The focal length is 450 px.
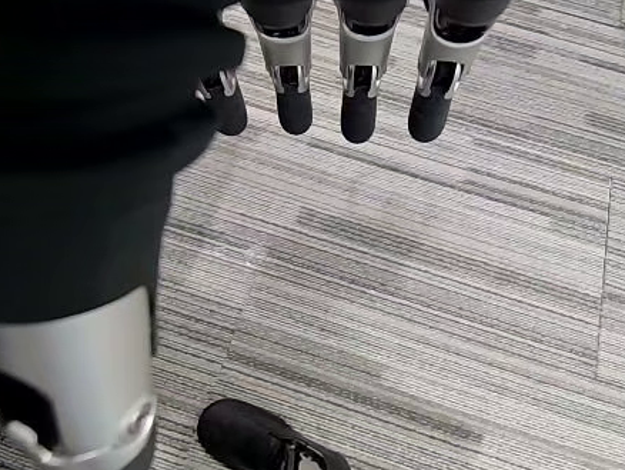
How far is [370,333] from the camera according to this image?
572 millimetres

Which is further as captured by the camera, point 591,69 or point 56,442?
point 591,69

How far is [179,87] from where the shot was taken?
0.064 m

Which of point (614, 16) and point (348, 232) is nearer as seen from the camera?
point (348, 232)

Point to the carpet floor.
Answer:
(488, 242)

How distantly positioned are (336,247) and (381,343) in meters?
0.141

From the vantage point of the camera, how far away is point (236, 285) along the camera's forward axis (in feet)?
1.937

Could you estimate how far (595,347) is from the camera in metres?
0.579

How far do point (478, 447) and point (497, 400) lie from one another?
0.061 m

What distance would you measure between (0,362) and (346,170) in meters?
0.612

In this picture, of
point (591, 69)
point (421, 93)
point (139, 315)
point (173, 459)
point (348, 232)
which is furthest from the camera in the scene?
point (591, 69)

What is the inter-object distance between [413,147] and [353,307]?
263 millimetres

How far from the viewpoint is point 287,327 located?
1.873 ft

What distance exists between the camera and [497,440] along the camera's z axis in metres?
0.535

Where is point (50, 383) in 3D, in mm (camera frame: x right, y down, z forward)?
(-38, 21, 66)

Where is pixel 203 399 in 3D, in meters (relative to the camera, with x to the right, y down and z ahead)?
(-0.131, 0.196, 0.538)

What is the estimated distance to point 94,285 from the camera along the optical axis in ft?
0.194

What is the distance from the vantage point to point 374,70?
0.511ft
